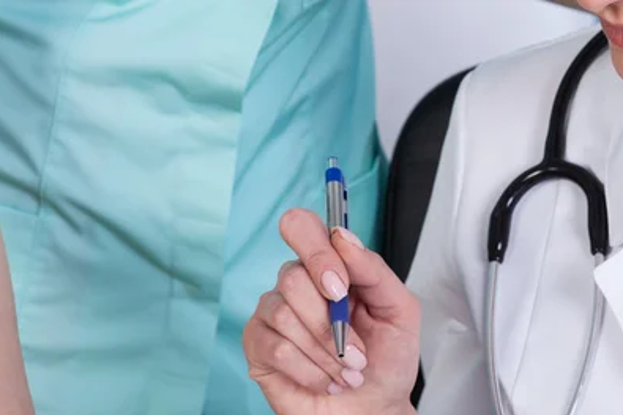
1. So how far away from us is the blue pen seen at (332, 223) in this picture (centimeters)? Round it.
110cm.
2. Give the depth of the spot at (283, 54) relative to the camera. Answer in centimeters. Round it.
130cm.
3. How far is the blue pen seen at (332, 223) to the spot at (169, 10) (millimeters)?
242mm.
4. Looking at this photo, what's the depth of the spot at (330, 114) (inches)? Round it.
53in.
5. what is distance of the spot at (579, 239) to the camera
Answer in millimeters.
1264mm.
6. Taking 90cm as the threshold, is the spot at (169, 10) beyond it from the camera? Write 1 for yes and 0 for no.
1
